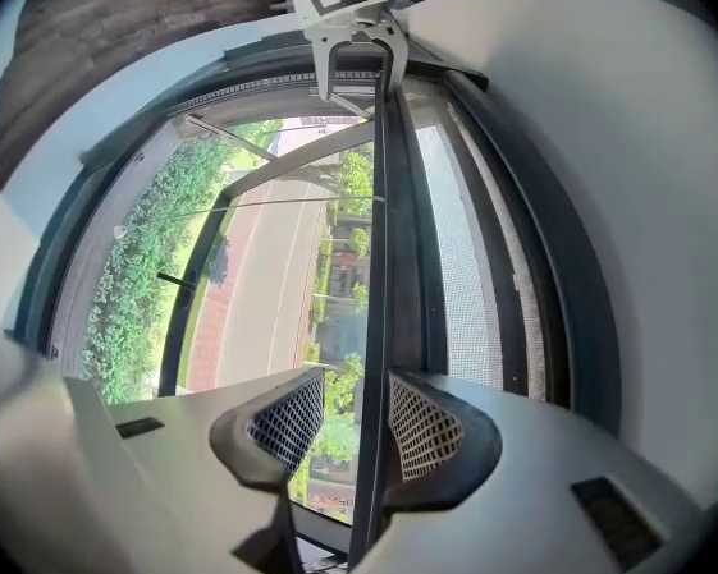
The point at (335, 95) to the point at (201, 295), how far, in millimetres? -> ~657 mm
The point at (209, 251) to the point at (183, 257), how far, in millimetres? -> ~3928 mm
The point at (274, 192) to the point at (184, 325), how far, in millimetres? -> ~486 mm
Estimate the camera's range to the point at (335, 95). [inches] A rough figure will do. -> About 13 in.
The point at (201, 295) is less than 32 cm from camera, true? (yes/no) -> no
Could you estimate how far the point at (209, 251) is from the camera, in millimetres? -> Around 543 mm.
